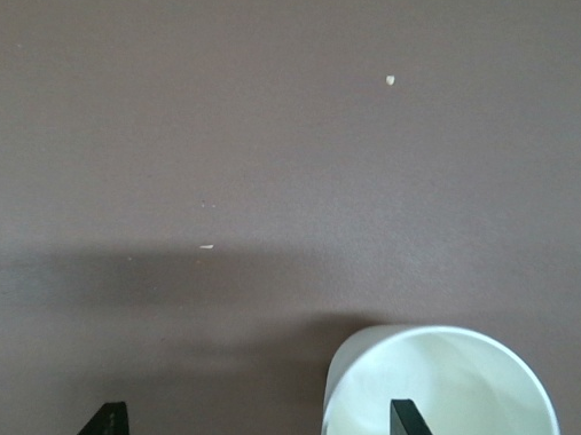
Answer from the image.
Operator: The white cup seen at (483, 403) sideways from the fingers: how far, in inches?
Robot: right: 3.8 in
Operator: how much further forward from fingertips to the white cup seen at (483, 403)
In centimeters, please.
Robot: 2.9 cm
